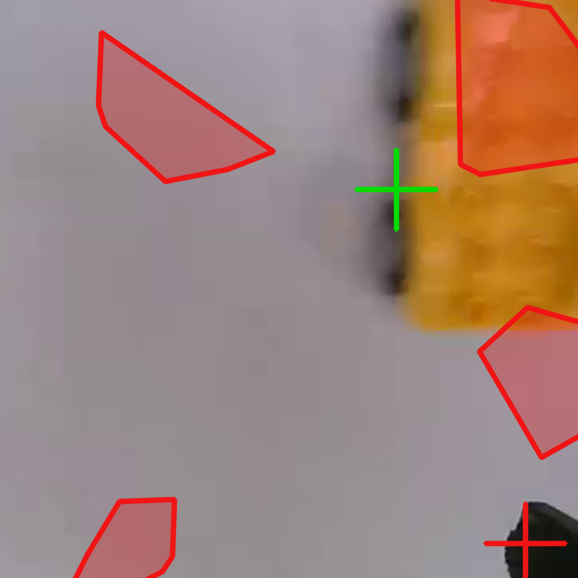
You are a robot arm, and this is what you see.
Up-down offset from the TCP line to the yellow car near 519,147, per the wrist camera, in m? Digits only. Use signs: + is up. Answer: 0.043
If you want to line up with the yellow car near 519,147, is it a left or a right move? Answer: right
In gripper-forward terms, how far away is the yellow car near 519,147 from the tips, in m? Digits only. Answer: 0.079
